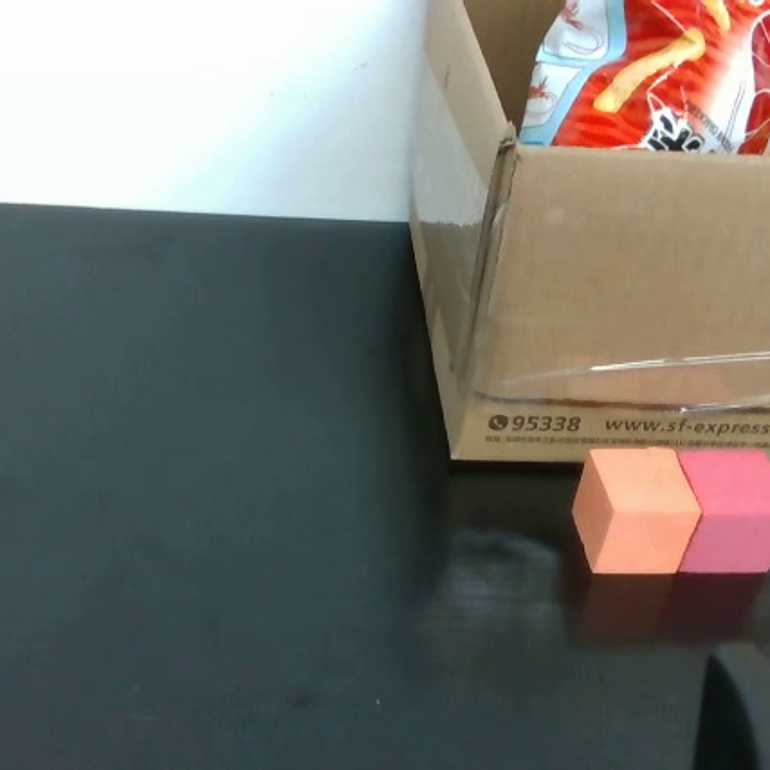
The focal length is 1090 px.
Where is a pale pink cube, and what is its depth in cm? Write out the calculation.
Pixel: (747, 504)
Edges: (737, 451), (737, 572)
Size in the image = 572 - 451 = 121 px
Real size ≈ 4.9 cm
Depth = focal length * real size / size in the image = 1090 * 4.9 / 121 = 44.1 cm
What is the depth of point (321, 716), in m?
0.374
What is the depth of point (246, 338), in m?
0.544
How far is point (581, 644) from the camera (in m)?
0.409
